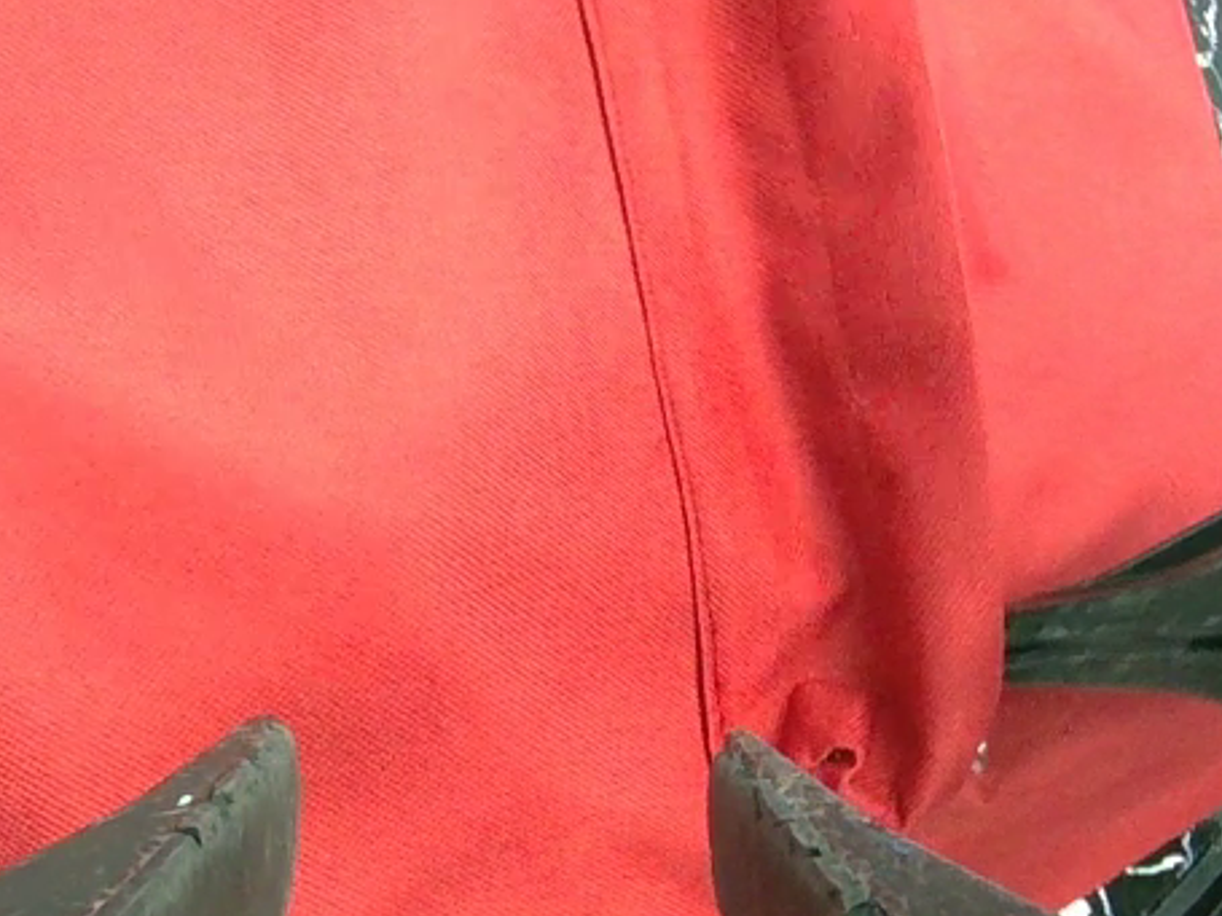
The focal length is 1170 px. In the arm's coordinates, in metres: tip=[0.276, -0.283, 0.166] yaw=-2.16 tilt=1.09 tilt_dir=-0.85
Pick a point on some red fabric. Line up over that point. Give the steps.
Red fabric: at (476, 361)
Spot straight below the gripper: (372, 760)
Offset right in the image ≈ 0.015 m
Offset up in the image ≈ 0.068 m
Image right, in the arm's axes = (cos(yaw), sin(yaw)) = (cos(-2.16), sin(-2.16)) = (-0.556, -0.831)
Image up, in the arm's axes = (-sin(yaw), cos(yaw)) = (0.831, -0.556)
Move = offset right * image right + offset up * image up = 0.015 * (-0.556, -0.831) + 0.068 * (0.831, -0.556) = (0.048, -0.050) m
Target = tip + move = (0.276, -0.283) + (0.048, -0.050) = (0.324, -0.333) m
Distance to move = sqrt(0.048^2 + (-0.050)^2) = 0.069 m
Lined up already (within 0.02 m)? 0.069 >= 0.02, so no
